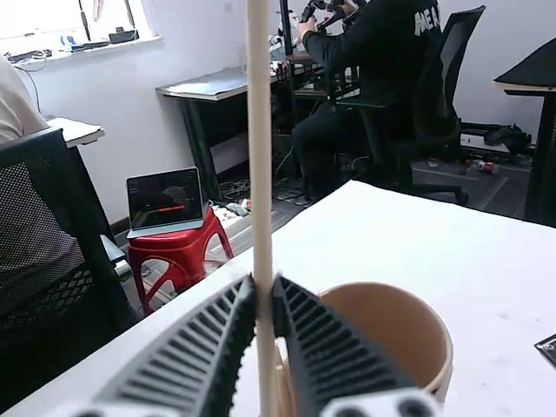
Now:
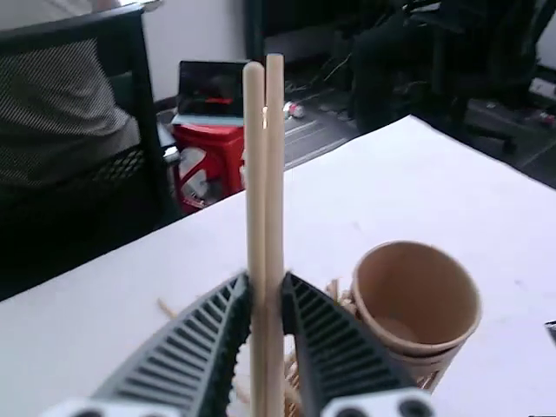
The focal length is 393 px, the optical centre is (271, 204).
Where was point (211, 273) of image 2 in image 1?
hidden
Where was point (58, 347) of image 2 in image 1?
out of view
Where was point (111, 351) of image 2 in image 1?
out of view
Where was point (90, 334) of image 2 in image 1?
out of view
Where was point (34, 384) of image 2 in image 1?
out of view
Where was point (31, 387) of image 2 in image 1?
out of view
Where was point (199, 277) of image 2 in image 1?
hidden
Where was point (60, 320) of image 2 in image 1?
out of view
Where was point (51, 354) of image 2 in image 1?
out of view
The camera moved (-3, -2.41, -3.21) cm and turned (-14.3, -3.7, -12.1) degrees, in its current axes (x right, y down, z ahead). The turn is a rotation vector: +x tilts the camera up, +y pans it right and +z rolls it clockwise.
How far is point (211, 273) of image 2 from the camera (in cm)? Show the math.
In image 1: hidden, so can't triangulate
Depth ≈ 47.0 cm
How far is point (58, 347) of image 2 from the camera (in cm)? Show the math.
In image 1: out of view, so can't triangulate
Depth ≈ 41.2 cm
